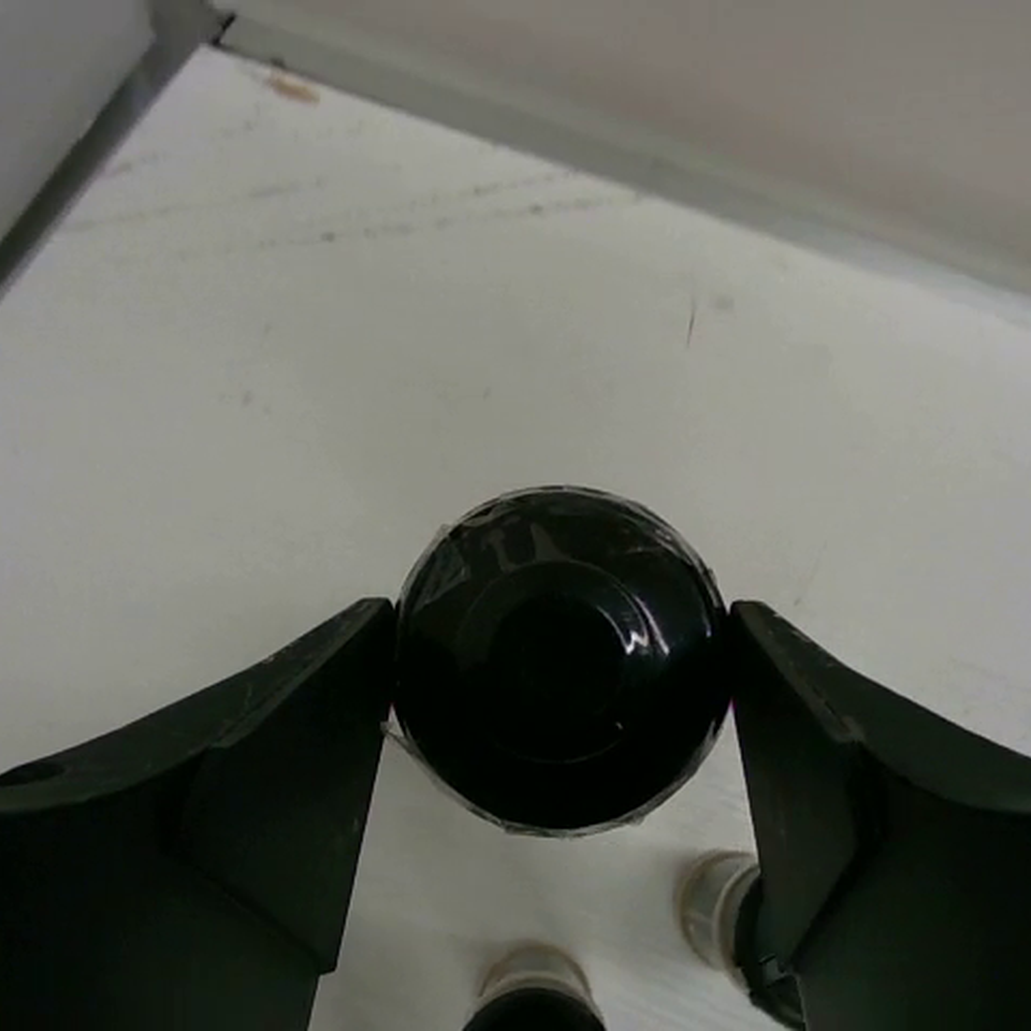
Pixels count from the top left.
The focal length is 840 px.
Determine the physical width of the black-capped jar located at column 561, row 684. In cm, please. Looks like 5.3cm.
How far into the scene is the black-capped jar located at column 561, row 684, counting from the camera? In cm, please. Roughly 12.6cm from the viewpoint.
